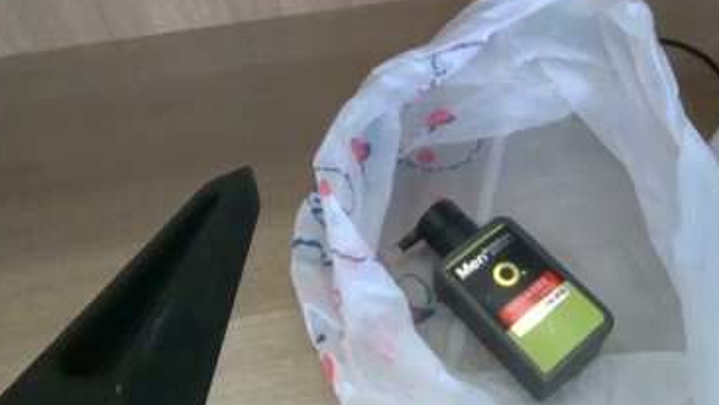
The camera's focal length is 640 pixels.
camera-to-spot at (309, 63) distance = 0.518 m.
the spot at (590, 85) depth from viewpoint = 0.424 m.
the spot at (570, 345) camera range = 0.344 m.
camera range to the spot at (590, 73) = 0.418 m.
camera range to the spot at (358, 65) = 0.514 m.
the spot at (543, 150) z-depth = 0.449 m.
